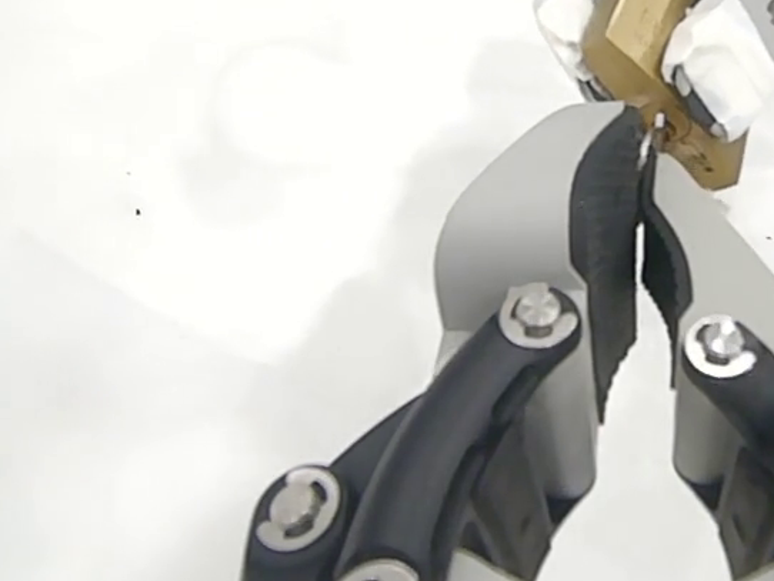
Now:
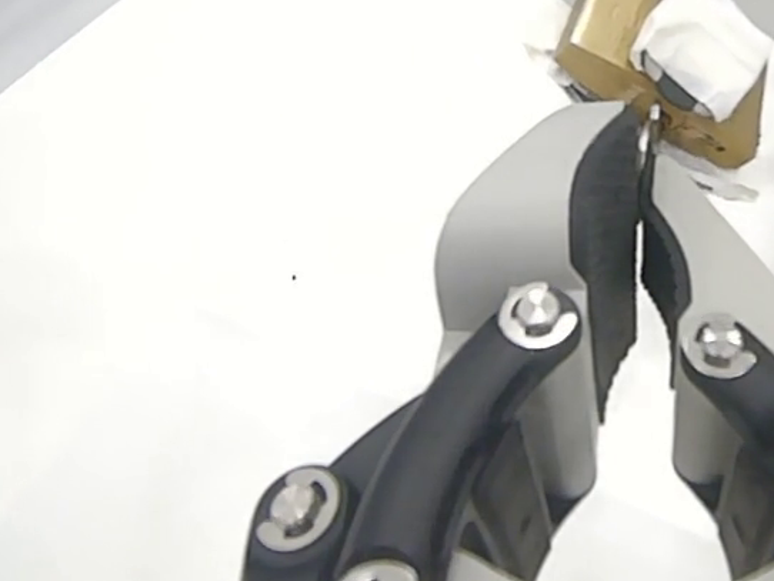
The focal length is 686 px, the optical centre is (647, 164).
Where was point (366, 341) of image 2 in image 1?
[219, 296]
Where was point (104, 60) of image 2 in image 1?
out of view
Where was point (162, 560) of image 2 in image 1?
out of view
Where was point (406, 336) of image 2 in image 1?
[265, 294]
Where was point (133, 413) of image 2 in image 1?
out of view
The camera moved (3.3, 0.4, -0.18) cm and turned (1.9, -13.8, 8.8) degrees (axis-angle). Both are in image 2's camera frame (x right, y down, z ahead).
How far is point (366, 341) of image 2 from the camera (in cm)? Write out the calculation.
Match in image 1: (219, 296)
Lens distortion: too large to triangulate
Estimated depth ≈ 30.9 cm
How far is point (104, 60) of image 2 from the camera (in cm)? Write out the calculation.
Match in image 1: out of view, so can't triangulate
Estimated depth ≈ 38.9 cm
